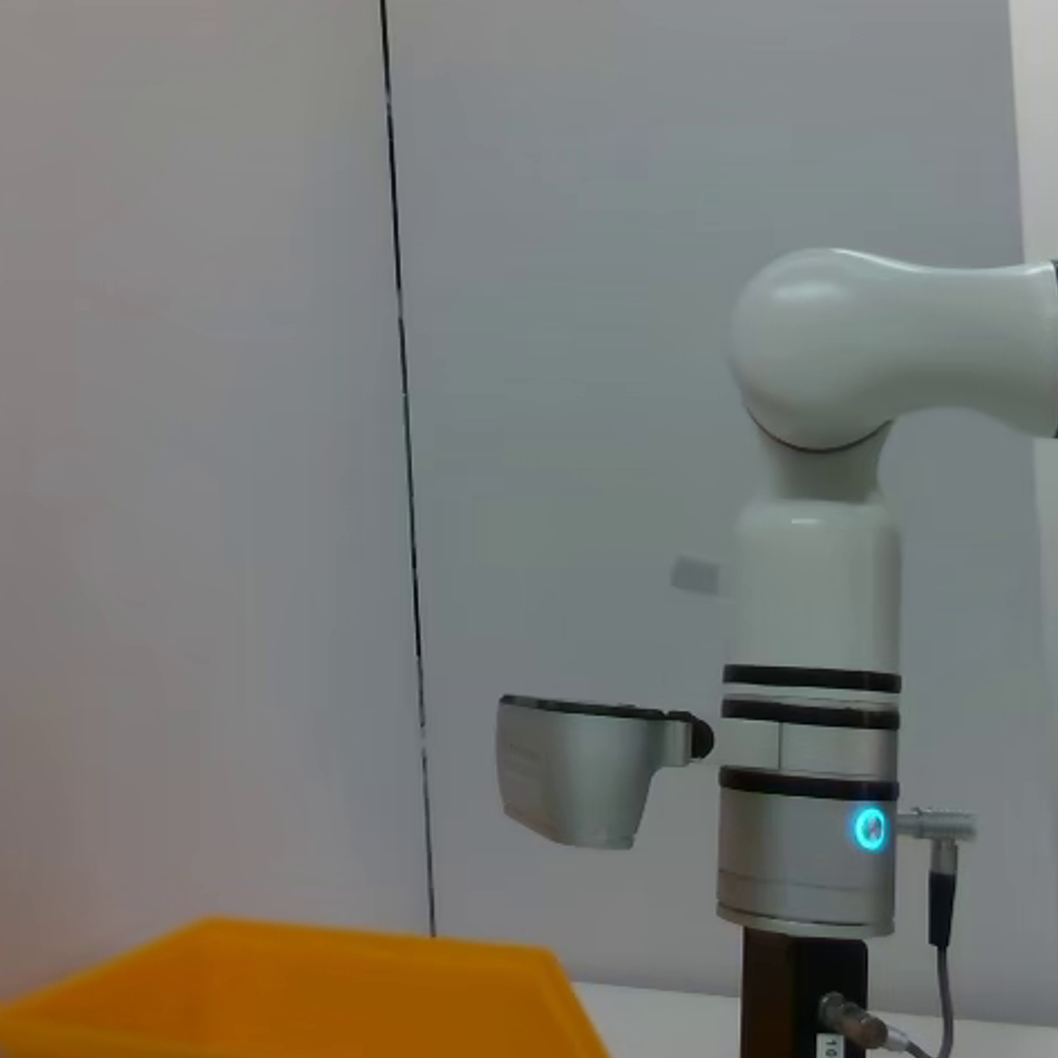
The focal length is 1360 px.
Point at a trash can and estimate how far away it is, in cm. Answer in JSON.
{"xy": [305, 1000], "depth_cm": 62.0}
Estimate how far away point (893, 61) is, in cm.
82.4
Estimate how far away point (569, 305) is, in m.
0.90
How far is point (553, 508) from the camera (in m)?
0.91
